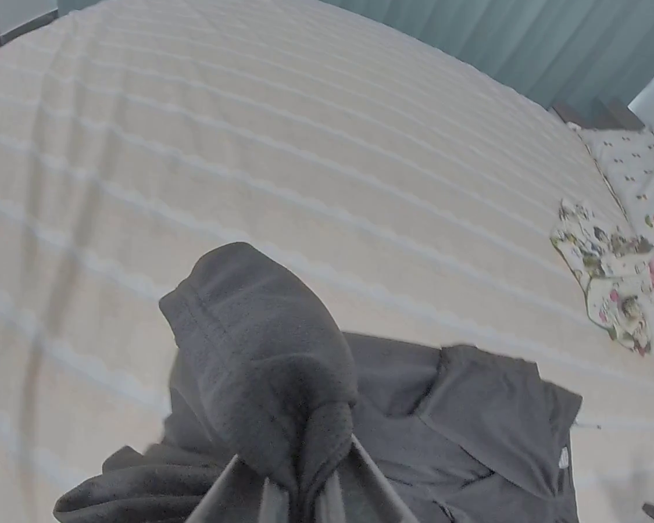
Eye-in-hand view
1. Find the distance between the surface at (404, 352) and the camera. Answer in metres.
Approx. 0.254 m.
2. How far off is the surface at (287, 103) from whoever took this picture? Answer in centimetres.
Approx. 42.2 cm.
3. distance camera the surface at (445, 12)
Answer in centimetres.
Approx. 106.8 cm.
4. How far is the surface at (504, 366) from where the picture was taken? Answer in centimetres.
Approx. 27.2 cm.
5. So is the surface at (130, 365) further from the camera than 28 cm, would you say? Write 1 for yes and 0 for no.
0
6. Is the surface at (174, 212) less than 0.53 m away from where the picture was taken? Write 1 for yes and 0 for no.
1
